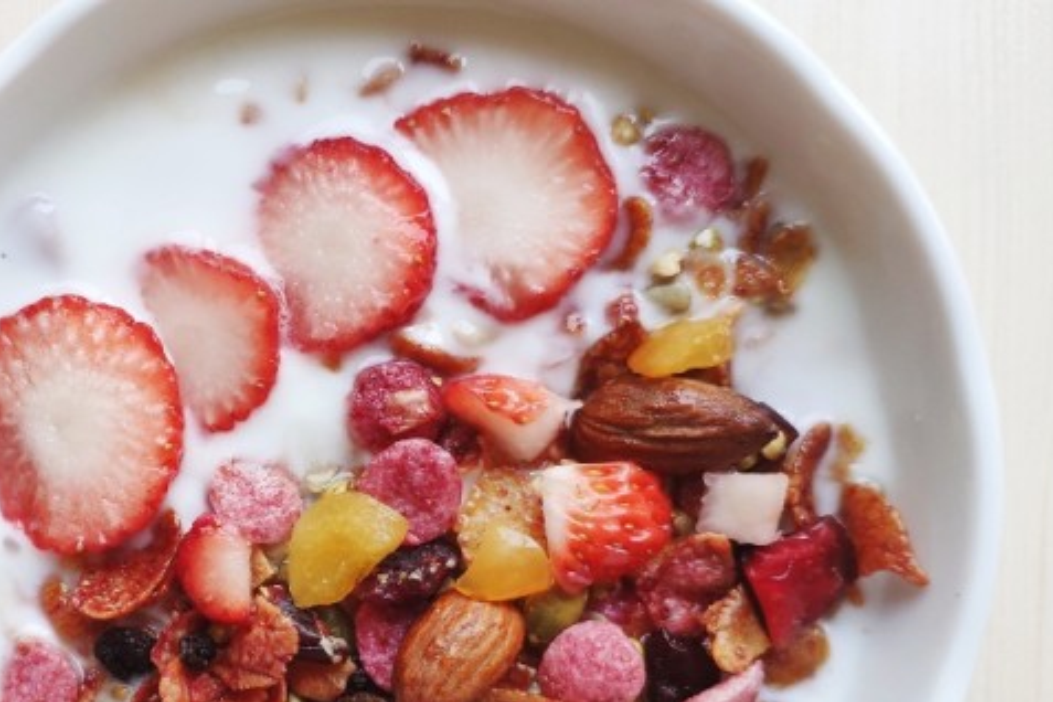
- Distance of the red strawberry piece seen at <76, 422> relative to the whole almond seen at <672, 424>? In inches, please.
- around 2.4 in
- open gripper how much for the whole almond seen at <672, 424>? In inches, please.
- around 0.4 in
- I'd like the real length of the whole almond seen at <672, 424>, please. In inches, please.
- around 0.9 in
